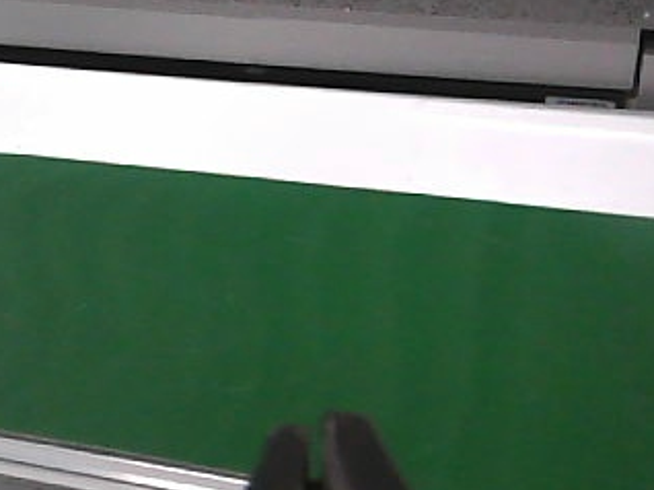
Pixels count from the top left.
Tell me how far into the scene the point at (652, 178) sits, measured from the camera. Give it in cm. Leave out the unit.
51.9
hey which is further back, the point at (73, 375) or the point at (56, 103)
point at (56, 103)
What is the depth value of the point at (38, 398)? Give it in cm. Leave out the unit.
34.2
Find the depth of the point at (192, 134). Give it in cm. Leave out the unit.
58.3
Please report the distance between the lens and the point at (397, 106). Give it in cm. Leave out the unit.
58.8
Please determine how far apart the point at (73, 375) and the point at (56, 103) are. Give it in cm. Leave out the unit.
31.0
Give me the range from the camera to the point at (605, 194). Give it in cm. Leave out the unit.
51.2
